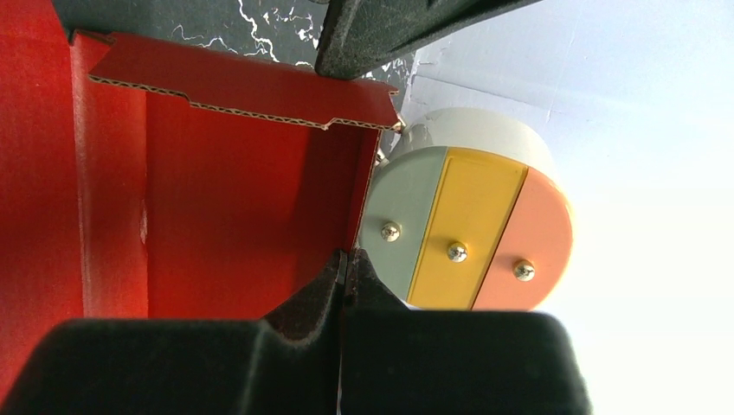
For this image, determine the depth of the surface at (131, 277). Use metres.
0.139 m
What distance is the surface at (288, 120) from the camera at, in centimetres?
9.4 cm
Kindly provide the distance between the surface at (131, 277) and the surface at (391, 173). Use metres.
0.296 m
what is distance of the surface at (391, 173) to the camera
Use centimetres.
40.4 cm
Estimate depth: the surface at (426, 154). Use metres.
0.384 m
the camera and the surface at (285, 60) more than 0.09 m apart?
yes
